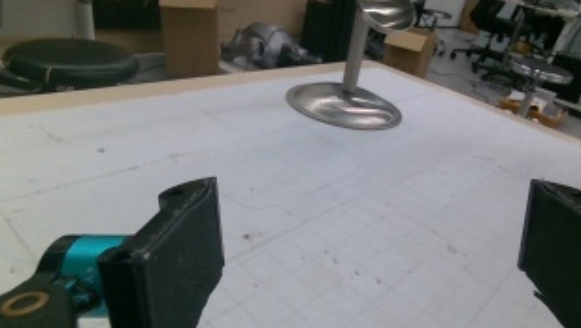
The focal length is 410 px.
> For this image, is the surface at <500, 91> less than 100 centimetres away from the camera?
no
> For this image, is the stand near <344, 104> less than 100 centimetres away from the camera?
yes
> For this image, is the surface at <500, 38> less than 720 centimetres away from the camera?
yes
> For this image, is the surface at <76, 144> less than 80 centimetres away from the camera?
yes
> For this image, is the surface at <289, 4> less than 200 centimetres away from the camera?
no
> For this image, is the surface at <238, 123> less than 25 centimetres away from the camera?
no
